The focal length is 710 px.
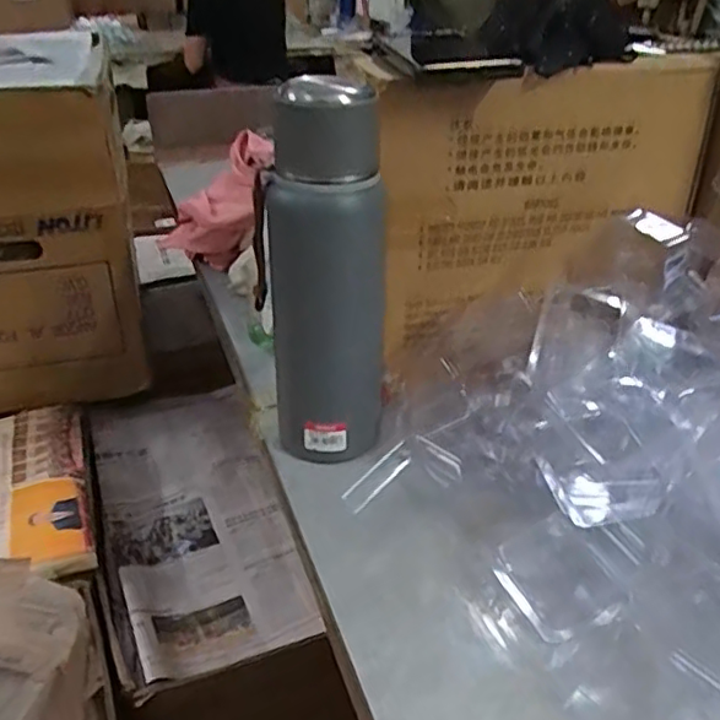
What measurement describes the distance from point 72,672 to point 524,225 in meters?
0.79

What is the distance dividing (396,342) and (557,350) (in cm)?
14.4

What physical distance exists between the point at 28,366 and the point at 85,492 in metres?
0.25

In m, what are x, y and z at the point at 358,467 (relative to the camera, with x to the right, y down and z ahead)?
(-0.001, 0.081, 0.532)

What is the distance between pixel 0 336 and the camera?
3.505ft

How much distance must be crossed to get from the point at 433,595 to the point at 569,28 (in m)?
0.41

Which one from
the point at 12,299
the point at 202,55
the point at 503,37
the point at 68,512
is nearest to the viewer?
the point at 503,37

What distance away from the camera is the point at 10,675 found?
81.9 cm

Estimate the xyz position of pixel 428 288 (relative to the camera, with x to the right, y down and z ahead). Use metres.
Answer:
(0.059, -0.061, 0.605)

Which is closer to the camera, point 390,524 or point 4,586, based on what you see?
point 390,524

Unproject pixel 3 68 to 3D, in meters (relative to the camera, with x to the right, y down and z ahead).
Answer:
(-0.551, -0.451, 1.091)

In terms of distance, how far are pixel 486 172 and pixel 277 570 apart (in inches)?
23.57

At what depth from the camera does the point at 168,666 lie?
795mm

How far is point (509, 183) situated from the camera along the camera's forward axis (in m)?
0.57

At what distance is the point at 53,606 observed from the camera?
2.790 feet

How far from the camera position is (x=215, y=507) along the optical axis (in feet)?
3.44

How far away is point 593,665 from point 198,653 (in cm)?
55.6

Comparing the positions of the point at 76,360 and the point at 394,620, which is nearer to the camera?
the point at 394,620

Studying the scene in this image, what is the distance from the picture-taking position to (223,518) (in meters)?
1.03

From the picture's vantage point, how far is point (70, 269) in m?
1.04

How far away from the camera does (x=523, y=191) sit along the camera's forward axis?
57.8 centimetres

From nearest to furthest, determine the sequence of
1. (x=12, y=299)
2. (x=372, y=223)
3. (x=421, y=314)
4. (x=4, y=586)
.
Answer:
(x=372, y=223)
(x=421, y=314)
(x=4, y=586)
(x=12, y=299)

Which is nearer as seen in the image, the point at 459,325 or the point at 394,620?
the point at 394,620
